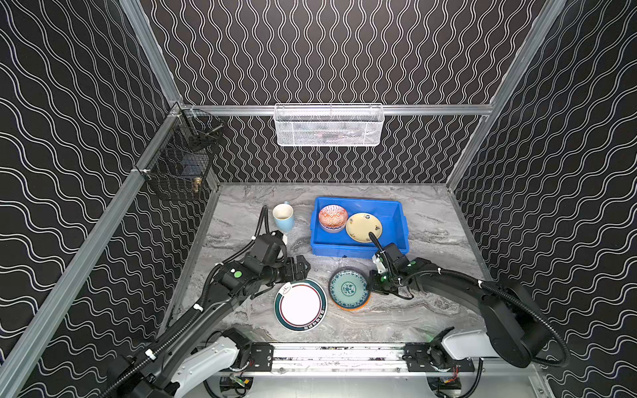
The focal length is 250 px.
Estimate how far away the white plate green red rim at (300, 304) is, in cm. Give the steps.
Endpoints: (276, 316), (324, 292)
Real size ≈ 17.9 cm
Apparent size = √((324 − 276)² + (316 − 292)²) = 54 px
Distance from the camera = focal length × real size ÷ apparent size = 250 × 17.9 ÷ 54 = 82.9 cm
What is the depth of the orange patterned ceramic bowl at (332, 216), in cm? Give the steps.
Endpoints: (318, 216), (347, 216)
Real size ≈ 11.8 cm
Apparent size = 347 − 318 = 29 px
Distance from the camera = focal length × real size ÷ apparent size = 250 × 11.8 ÷ 29 = 101.7 cm
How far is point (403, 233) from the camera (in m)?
0.940
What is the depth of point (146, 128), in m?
0.780
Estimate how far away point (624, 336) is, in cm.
53.3
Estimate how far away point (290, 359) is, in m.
0.769
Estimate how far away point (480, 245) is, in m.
1.045
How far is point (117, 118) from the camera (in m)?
0.662
